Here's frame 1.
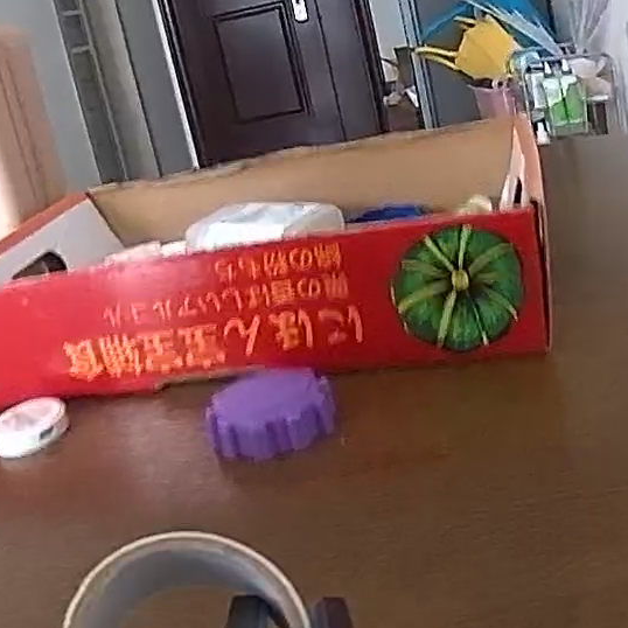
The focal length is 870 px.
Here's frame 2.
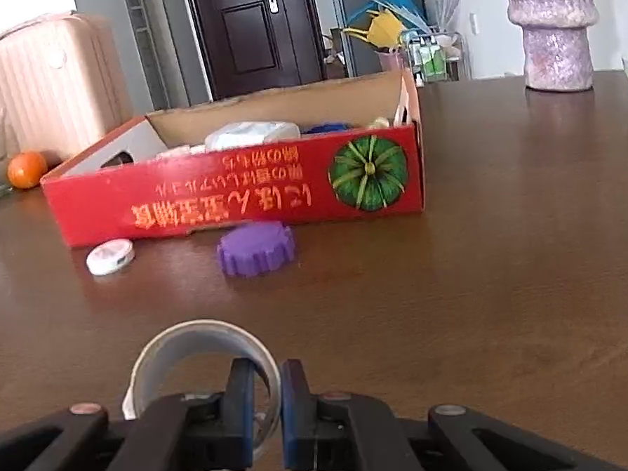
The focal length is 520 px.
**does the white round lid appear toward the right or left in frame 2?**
left

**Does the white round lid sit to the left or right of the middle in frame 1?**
left

